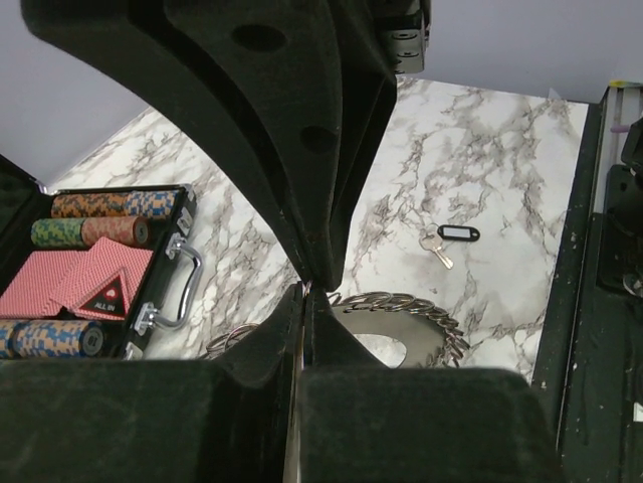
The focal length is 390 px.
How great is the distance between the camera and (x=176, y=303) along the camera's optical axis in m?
0.440

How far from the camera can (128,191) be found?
1.672 ft

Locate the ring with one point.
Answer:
[422, 303]

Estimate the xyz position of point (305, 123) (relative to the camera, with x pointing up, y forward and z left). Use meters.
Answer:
(0.026, 0.084, 0.004)

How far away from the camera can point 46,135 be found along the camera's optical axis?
0.598 m

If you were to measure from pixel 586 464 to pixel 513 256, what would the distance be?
206mm

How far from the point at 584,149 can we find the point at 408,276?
0.328 metres

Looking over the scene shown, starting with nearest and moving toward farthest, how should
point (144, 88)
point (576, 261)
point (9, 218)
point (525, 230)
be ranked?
point (144, 88)
point (576, 261)
point (525, 230)
point (9, 218)

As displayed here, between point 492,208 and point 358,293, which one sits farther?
point 492,208

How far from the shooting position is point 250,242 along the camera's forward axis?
19.29 inches

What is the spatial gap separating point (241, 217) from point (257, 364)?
45.7 centimetres

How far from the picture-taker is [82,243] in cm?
47.5

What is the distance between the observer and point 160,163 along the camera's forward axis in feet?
2.025

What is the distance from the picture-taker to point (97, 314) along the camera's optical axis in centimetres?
42.0

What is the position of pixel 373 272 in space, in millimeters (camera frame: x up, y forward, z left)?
(-29, 442, -55)

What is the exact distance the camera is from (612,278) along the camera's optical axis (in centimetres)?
40.0

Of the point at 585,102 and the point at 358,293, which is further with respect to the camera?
the point at 585,102

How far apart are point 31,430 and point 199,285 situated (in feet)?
1.457
